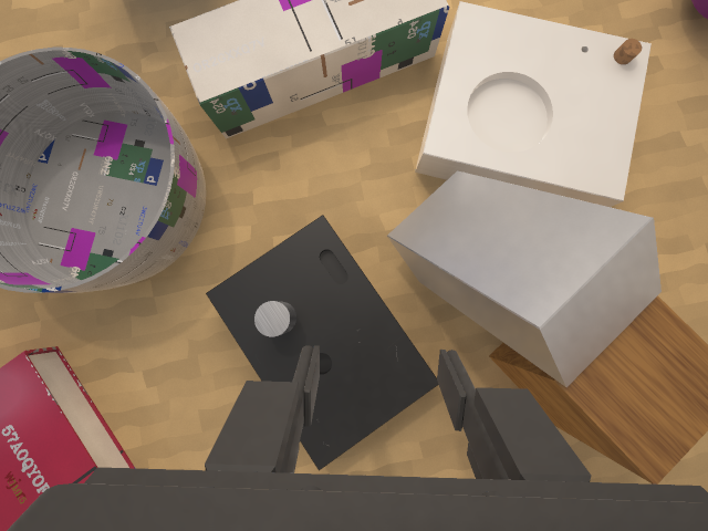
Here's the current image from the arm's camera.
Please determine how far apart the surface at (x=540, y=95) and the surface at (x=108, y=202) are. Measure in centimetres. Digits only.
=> 27.9
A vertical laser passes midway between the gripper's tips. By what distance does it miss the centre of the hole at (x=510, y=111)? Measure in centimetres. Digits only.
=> 15.8
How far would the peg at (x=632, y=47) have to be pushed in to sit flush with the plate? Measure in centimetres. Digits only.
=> 0.8
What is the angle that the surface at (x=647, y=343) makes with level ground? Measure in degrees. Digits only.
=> 0
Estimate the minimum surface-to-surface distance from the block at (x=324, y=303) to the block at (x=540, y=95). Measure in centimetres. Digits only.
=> 6.8
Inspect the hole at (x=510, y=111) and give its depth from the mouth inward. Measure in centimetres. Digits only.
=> 0.6
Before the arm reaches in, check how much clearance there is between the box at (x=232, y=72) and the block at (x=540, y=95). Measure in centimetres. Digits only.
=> 0.6
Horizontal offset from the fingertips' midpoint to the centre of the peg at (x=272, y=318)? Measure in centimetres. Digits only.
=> 5.4
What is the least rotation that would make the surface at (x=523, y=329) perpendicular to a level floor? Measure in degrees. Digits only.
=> 0
